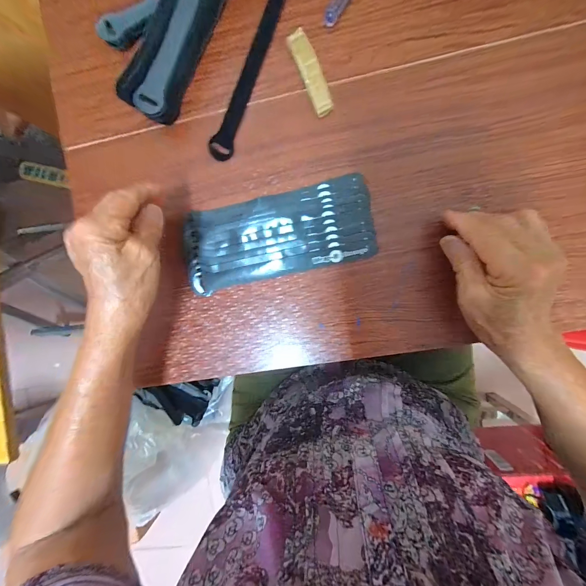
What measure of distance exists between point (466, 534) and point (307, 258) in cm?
24.4

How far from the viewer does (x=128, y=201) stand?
212 mm

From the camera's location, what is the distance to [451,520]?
18.1 cm

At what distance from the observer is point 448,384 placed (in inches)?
15.30

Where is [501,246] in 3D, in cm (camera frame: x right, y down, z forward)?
(15.6, -3.5, 20.1)

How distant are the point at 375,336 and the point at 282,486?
16.3cm

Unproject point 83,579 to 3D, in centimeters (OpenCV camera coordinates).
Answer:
(-14.5, 19.8, 18.5)

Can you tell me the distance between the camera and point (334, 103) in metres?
0.274

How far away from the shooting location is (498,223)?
0.701 ft

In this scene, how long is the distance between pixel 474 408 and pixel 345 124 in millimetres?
425

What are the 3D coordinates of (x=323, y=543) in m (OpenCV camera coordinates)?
(0.020, 0.164, 0.175)

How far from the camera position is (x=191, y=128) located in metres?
0.291

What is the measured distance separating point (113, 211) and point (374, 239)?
0.759 feet

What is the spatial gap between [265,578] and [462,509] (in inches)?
5.44

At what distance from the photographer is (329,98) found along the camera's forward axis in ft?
0.901

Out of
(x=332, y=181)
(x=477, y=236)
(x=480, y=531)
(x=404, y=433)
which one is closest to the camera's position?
(x=480, y=531)

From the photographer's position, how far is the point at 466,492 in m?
0.195

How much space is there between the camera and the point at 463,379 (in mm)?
397

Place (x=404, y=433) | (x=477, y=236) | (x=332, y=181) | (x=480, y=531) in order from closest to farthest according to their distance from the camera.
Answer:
(x=480, y=531) < (x=477, y=236) < (x=404, y=433) < (x=332, y=181)

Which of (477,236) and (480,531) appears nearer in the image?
(480,531)

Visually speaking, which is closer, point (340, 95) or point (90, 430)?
point (90, 430)

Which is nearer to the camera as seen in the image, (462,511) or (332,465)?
(462,511)

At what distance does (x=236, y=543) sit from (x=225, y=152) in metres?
0.348
